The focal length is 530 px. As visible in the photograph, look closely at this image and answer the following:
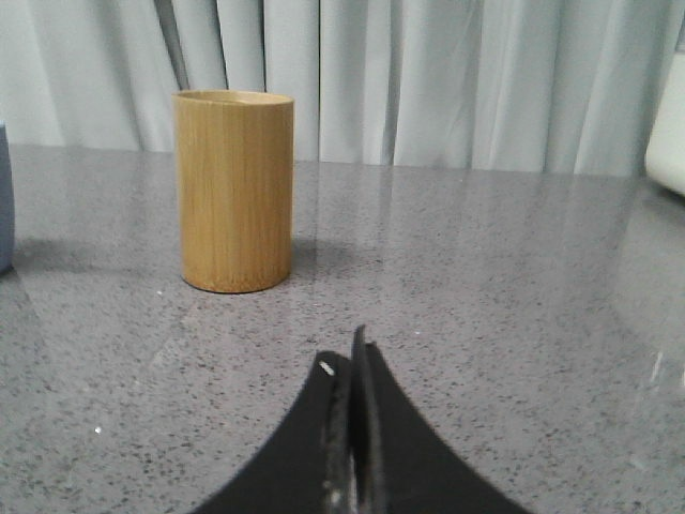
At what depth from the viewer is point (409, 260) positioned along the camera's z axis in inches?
17.27

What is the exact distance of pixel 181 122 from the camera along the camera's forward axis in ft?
1.078

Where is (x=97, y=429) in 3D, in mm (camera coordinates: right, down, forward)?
(-109, 84, 241)

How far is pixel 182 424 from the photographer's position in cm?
24.6

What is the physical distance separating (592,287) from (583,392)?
146 millimetres

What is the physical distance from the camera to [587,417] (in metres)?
0.263

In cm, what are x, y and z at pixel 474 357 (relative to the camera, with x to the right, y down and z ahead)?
(7.9, 6.5, 30.8)

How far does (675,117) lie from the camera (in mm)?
597

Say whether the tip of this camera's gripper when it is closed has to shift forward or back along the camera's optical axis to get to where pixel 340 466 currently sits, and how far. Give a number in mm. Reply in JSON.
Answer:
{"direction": "back", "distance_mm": 40}

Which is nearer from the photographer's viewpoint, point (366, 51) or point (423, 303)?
point (423, 303)

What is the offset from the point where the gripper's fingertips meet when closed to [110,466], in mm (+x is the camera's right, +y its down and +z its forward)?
(-98, 60, 105)

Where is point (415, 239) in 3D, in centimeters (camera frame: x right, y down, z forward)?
(7.1, -0.5, 48.8)

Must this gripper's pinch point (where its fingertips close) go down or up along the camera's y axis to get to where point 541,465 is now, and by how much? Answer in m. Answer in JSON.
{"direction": "down", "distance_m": 0.064}

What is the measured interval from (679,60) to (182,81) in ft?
2.030

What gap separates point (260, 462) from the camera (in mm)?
73

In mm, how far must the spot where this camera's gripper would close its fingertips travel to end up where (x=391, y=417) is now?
33

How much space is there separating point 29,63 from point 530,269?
28.54 inches

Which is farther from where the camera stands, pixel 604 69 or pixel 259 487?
pixel 604 69

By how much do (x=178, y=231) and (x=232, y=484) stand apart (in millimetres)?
436

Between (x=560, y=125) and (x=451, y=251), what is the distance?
37.2 centimetres

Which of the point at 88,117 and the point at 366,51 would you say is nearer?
the point at 366,51

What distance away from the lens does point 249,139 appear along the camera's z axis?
0.330m

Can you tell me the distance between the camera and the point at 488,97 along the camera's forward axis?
0.716 m

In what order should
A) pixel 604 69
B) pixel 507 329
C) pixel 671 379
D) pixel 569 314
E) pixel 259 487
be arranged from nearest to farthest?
pixel 259 487, pixel 671 379, pixel 507 329, pixel 569 314, pixel 604 69

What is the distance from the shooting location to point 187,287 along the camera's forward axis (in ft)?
1.235

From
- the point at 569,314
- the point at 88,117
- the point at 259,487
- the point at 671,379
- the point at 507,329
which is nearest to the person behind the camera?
the point at 259,487

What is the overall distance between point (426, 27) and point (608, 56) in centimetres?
23.3
